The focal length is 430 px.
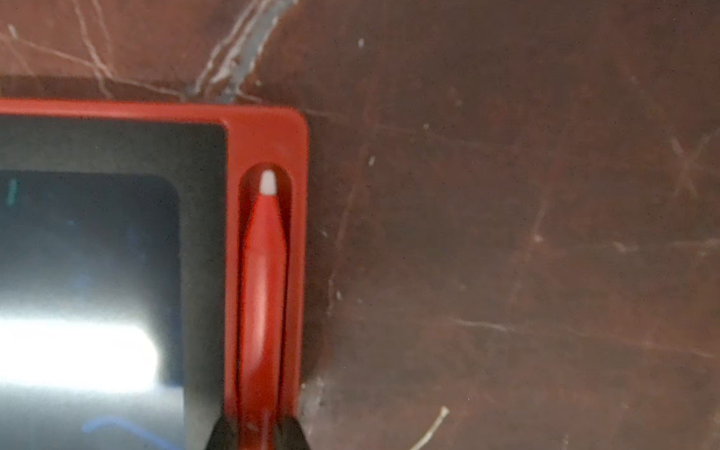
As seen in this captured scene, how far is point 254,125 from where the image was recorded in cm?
7.6

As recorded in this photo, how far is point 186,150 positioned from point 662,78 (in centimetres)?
9.1

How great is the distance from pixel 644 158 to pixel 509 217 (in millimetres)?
27

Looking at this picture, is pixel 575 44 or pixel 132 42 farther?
pixel 575 44

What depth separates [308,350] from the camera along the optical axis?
0.099 meters

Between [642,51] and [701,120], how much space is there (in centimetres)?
1.9

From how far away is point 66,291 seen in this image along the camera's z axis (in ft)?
0.255

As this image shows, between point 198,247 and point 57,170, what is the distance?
0.100 ft

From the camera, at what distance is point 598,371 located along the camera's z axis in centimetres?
11.8

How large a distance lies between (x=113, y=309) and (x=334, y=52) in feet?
0.216

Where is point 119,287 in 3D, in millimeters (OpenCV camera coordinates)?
(-49, 12, 80)

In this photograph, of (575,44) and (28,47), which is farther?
(575,44)

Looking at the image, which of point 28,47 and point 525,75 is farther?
point 525,75

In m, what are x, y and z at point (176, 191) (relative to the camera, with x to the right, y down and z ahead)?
(-0.035, -0.006, 0.077)

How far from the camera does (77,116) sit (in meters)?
0.068

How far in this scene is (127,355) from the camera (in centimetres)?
8.5

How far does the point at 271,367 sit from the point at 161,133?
5.0cm

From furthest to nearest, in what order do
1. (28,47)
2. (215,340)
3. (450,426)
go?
(450,426) → (215,340) → (28,47)

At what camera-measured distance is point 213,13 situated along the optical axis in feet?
0.234

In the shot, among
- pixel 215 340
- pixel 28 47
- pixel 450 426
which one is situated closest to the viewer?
pixel 28 47

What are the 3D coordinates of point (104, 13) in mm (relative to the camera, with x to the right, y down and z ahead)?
(-45, -35, 66)

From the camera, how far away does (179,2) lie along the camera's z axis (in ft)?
0.227

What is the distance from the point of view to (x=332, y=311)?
9.7 cm
